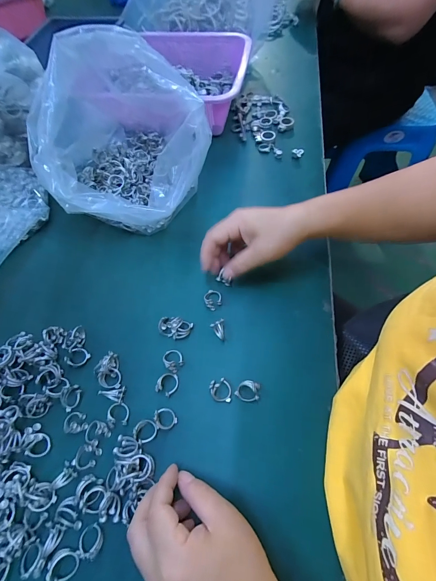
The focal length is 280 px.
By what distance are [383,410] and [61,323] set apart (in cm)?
36.5

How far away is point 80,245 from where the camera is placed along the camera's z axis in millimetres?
418

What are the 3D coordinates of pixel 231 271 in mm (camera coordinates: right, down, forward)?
(15, -22, 324)

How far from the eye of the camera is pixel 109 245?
410 mm

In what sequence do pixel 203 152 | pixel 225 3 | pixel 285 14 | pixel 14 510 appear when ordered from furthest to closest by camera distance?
pixel 285 14 > pixel 225 3 > pixel 203 152 > pixel 14 510

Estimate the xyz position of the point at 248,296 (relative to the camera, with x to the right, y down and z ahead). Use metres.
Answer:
(0.038, 0.008, 0.348)

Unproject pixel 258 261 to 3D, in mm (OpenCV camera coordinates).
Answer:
(45, -32, 306)

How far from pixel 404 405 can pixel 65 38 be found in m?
0.433

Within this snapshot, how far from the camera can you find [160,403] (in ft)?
0.954

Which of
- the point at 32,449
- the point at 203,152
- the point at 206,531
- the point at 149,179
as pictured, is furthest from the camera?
the point at 149,179

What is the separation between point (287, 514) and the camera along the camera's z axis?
24.0 cm

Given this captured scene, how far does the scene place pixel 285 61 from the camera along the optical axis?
0.604 m

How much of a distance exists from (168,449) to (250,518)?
0.091m

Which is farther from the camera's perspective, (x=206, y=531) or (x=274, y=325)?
(x=274, y=325)

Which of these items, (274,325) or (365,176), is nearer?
(274,325)

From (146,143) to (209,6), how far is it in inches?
14.40

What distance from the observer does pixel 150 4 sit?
587 mm

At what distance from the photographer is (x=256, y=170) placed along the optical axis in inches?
18.35

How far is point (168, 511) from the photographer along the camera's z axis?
21.3 centimetres

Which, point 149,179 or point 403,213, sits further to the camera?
point 149,179

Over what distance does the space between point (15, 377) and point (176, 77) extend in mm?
555

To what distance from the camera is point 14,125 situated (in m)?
0.403

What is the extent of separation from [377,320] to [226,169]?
1.072 feet
